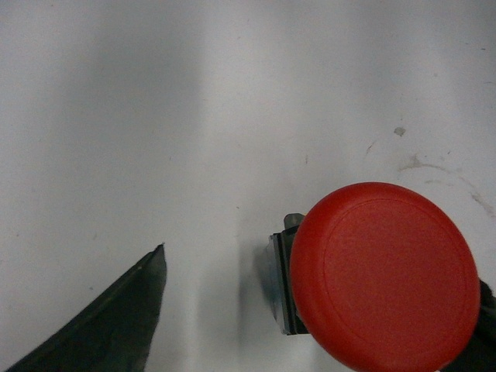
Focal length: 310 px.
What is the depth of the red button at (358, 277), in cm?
6.3
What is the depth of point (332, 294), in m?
0.061
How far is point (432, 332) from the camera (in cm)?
6.0
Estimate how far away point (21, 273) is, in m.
0.120
